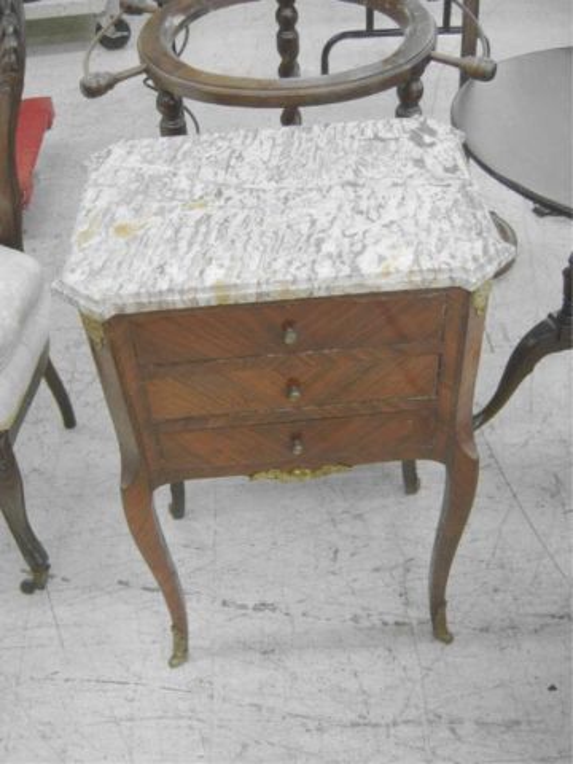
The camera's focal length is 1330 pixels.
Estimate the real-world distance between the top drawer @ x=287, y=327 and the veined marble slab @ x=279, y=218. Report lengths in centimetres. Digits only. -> 14.7
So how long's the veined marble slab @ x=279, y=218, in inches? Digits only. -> 19.3
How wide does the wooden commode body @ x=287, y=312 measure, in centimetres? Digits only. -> 47.7
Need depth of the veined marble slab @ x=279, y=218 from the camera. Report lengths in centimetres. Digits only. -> 160.2
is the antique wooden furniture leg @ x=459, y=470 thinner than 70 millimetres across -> yep
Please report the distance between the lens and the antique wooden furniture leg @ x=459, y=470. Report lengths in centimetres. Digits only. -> 171.6
